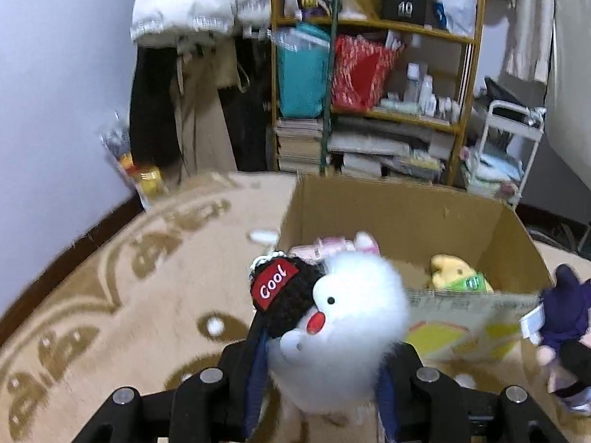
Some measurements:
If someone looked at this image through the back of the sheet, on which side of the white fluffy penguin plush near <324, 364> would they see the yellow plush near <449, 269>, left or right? Left
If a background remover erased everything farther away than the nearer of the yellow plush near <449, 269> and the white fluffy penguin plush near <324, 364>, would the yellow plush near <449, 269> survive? No
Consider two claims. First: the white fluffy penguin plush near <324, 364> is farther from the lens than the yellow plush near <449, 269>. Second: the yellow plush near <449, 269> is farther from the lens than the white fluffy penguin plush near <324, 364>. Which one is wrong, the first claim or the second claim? The first claim
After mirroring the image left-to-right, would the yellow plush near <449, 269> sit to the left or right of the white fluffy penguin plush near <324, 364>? Left
